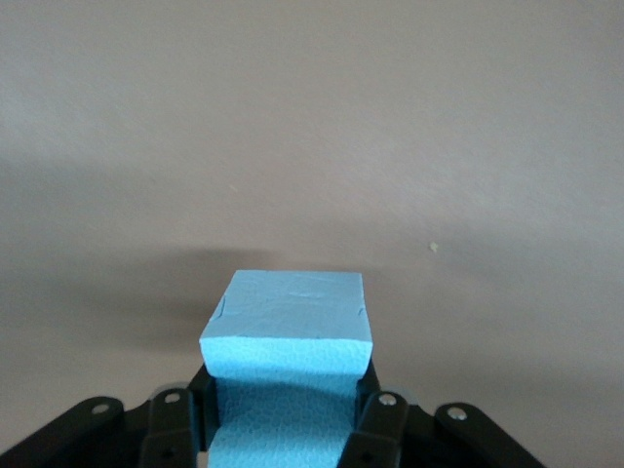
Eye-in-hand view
Input: When you look at this picture and think about how far things are from the camera, which would you say is nearer, pixel (123, 140) or pixel (478, 265)?
Output: pixel (123, 140)
Input: Hey, which is nearer the camera, pixel (528, 420) or the blue block?
Output: the blue block
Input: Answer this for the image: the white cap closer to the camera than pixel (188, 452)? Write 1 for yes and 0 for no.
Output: not found
Input: How far away from the viewer does pixel (48, 356) sit (mm)?
Output: 244 mm
